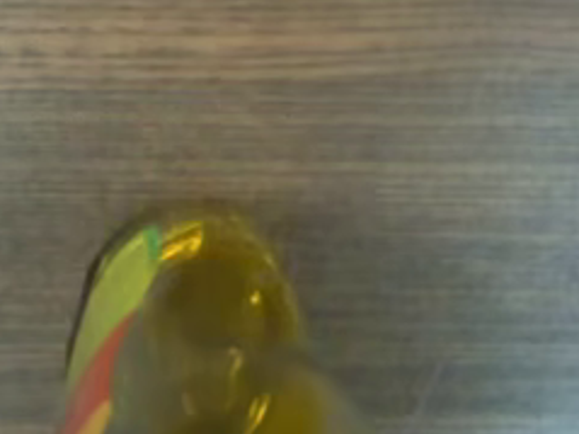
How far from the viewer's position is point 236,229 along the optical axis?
18.9cm

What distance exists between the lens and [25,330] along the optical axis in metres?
0.186

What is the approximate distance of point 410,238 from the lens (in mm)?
197

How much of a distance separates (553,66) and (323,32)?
5.8cm

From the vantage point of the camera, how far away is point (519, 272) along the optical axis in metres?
0.204

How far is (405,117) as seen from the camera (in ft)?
0.628

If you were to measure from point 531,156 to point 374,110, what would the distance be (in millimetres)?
41

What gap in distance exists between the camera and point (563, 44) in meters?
0.194

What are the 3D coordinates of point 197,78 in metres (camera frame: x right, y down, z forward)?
(-0.022, -0.032, 0.182)

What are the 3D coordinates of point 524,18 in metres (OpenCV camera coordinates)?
(0.056, -0.048, 0.192)

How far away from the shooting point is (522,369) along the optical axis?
209mm

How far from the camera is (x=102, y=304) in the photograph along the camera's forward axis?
17.5 cm

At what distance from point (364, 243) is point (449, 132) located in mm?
34

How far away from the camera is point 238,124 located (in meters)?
0.185

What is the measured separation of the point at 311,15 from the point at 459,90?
4.0cm

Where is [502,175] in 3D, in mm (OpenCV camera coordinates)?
(52, -11, 198)

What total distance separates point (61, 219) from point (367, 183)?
0.073 metres

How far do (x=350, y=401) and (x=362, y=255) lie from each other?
3.7 cm
